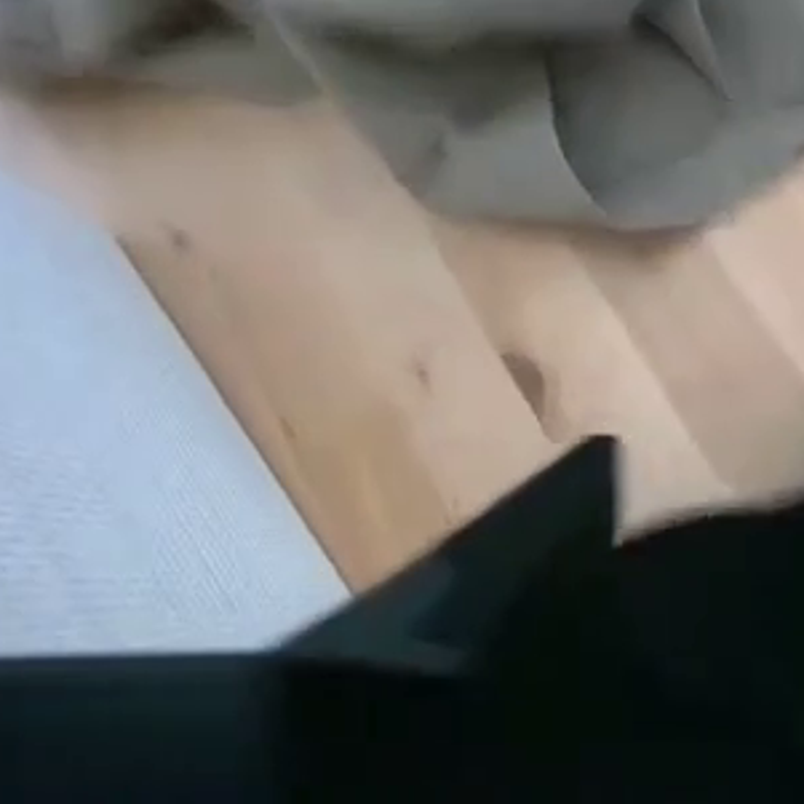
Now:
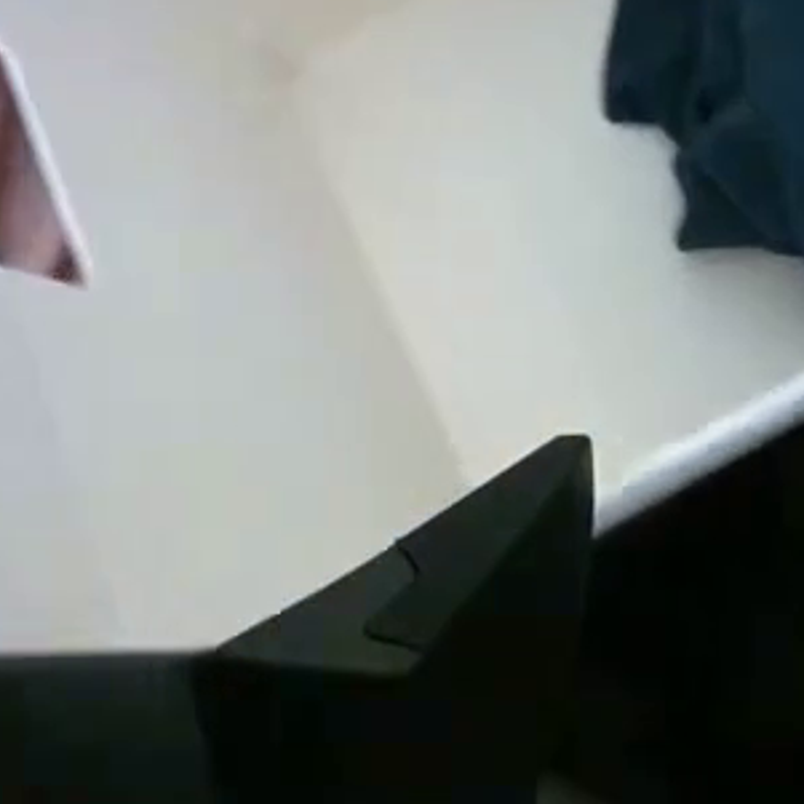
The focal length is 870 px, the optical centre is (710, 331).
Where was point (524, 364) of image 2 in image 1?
hidden
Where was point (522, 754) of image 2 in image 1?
on the gripper
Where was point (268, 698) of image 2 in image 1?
on the gripper
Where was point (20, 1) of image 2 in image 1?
out of view
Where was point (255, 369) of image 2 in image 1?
out of view
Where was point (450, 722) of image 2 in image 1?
on the gripper
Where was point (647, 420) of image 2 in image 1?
out of view
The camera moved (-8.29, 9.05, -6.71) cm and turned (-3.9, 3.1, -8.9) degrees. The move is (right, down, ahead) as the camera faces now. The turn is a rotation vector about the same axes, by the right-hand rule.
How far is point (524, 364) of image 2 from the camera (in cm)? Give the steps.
Same point in image 1: hidden, so can't triangulate
Depth by eye ~ 35.9 cm
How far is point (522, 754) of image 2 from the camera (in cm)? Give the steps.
Same point in image 1: it moves with the camera, so can't triangulate
Depth by eye ~ 7.9 cm
